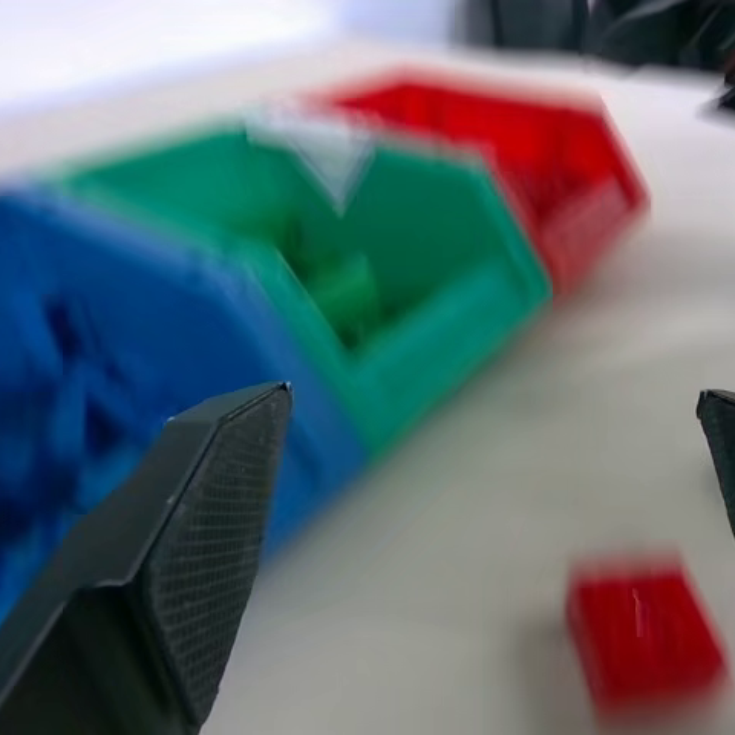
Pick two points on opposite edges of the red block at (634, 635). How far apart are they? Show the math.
Actual size ≈ 3.3 cm
Edges: (578, 653), (702, 614)
Size in the image = √((702 - 578)² + (653 - 614)²) = 130 px
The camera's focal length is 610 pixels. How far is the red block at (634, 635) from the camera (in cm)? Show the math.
Distance = focal length × actual size / size in the image = 610 × 3.3 / 130 = 15.5 cm
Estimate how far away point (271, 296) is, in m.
0.175
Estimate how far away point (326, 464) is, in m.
0.174
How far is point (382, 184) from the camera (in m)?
0.285
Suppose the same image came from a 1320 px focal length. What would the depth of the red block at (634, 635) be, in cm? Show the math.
Distance = focal length × actual size / size in the image = 1320 × 3.3 / 130 = 33.5 cm
